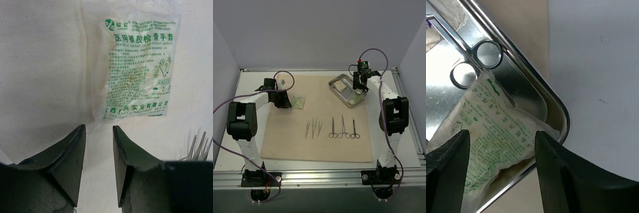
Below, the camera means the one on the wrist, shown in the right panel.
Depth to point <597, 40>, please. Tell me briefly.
Somewhere near 23.5 cm.
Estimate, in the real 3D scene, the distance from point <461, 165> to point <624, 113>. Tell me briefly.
Looks like 19.1 cm.
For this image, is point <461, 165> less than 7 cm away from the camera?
No.
